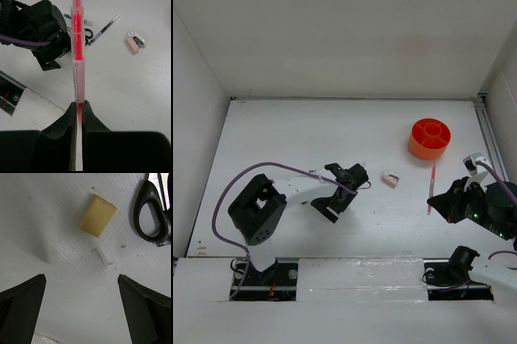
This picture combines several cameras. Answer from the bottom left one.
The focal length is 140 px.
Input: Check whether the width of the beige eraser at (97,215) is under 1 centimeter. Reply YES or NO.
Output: NO
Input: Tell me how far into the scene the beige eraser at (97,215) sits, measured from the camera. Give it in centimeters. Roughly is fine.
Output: 12 centimeters
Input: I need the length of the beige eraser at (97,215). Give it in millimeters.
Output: 32 millimeters
